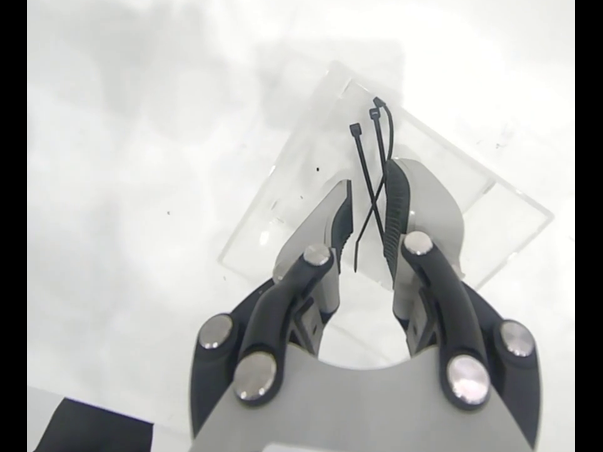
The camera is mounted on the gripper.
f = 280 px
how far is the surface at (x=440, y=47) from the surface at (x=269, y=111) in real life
3.3 in
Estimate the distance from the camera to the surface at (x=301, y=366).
2.7 in
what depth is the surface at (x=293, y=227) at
6.2 in
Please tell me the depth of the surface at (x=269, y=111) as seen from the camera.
5.3 in
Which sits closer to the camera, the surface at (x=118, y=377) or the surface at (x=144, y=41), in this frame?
the surface at (x=144, y=41)
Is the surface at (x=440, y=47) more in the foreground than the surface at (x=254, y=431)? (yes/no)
no
